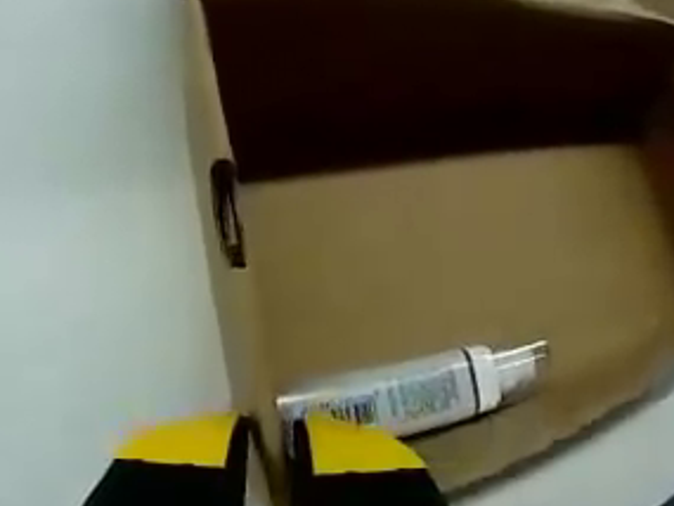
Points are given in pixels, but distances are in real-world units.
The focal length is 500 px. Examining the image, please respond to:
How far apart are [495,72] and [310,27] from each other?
0.10 m

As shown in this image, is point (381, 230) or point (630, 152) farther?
point (630, 152)

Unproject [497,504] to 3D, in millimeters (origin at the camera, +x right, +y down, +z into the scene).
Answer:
(75, 115, 198)

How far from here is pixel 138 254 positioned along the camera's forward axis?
19.7 cm

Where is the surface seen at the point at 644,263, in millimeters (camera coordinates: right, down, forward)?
(184, 12, 258)

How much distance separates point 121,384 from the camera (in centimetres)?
17.8

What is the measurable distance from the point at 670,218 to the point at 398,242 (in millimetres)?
197

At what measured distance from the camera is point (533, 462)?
209 mm

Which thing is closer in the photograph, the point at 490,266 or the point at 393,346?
the point at 393,346

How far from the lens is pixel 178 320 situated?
19.2cm

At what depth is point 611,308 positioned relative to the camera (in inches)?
9.43

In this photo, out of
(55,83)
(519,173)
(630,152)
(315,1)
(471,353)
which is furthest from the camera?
(630,152)

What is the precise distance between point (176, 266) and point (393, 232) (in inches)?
3.78

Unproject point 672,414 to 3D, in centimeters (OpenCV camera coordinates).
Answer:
(20.1, 10.2, 23.7)

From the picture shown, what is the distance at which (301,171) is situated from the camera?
0.22 metres

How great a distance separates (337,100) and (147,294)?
0.362 feet

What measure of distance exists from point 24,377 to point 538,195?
26.0cm

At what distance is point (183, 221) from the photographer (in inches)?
8.09

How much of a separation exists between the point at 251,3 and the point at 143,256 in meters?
0.11

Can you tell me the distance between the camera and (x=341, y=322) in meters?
0.20

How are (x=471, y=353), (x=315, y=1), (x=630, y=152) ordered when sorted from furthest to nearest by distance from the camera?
(x=630, y=152) → (x=471, y=353) → (x=315, y=1)

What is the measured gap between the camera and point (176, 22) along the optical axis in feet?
0.79
